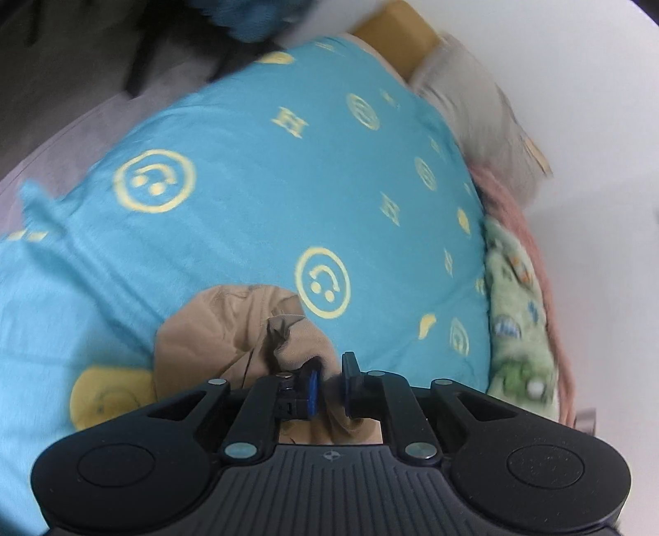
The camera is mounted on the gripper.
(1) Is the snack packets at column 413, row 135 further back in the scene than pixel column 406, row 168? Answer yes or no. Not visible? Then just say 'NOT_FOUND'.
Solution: NOT_FOUND
(2) How much distance separates the camera from pixel column 313, row 303 (centimetres)? Round it.
Solution: About 31 cm
